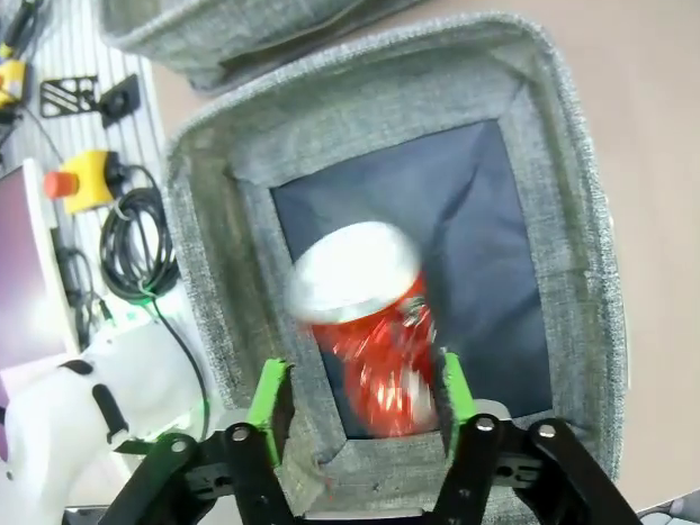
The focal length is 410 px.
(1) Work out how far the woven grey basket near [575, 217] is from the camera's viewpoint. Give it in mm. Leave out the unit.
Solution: 195
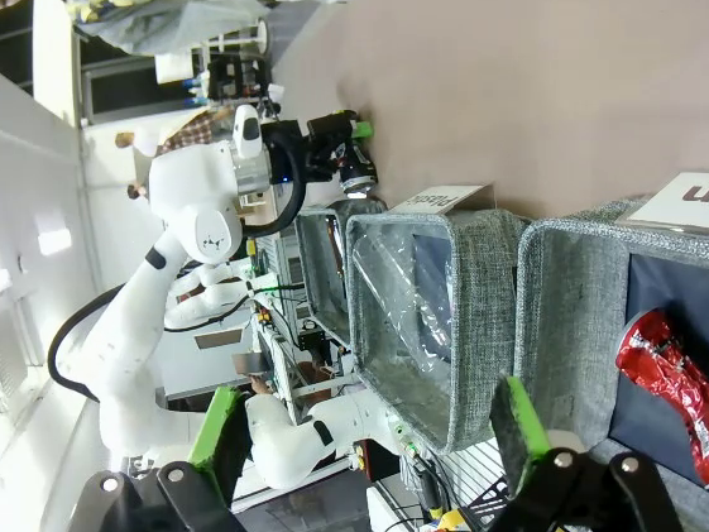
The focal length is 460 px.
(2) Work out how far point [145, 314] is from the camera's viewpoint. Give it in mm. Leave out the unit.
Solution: 602
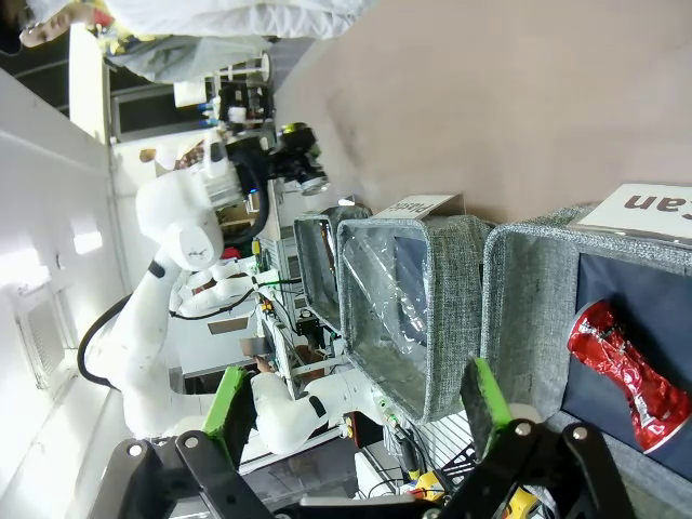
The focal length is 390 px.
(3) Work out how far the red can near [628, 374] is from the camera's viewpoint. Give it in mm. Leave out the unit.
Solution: 219
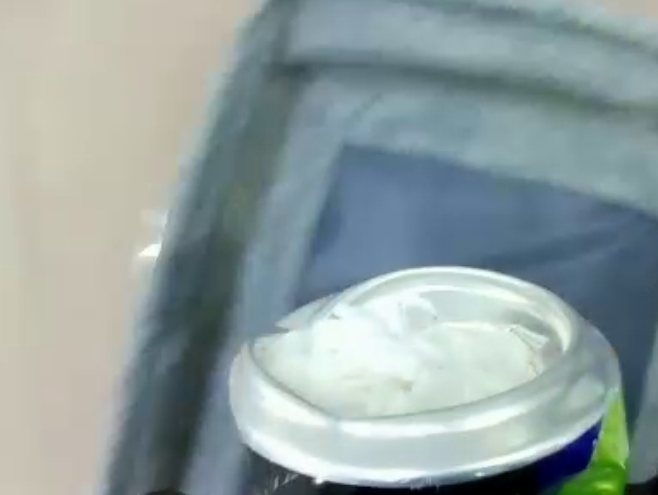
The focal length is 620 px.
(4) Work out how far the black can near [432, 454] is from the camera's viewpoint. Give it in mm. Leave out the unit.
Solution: 82
